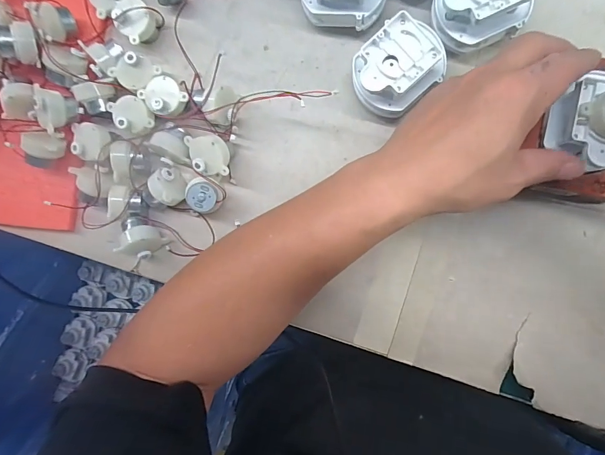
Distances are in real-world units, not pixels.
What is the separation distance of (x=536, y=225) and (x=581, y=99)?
0.330 feet

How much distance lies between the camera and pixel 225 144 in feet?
0.99

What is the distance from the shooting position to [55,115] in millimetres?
314

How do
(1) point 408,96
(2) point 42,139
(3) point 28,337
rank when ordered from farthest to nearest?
(3) point 28,337
(2) point 42,139
(1) point 408,96

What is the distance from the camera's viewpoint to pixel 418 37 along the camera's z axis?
0.25 metres

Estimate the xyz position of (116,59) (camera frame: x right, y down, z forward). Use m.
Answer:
(-0.156, -0.142, 0.312)

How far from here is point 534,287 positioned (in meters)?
0.29

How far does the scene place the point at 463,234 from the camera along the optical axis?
0.974 feet

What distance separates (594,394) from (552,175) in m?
0.19

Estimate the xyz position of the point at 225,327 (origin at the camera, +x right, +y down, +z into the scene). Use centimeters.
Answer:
(-5.0, 6.6, 24.0)

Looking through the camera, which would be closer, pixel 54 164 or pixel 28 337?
pixel 54 164

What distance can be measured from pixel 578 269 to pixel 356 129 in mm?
218

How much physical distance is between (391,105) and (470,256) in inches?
5.56

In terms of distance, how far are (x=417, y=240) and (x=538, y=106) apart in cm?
14.1

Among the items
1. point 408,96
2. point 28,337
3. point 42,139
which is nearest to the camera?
point 408,96

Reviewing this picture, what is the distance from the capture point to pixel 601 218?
0.926 ft

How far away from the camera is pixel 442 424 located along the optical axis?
27.5 centimetres

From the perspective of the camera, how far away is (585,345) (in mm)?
285

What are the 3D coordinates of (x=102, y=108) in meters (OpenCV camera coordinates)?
(-0.173, -0.103, 0.320)

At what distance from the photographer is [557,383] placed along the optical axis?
0.933 feet

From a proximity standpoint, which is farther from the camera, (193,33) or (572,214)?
(193,33)

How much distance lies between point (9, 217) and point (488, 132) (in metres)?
0.42

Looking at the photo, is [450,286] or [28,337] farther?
[28,337]
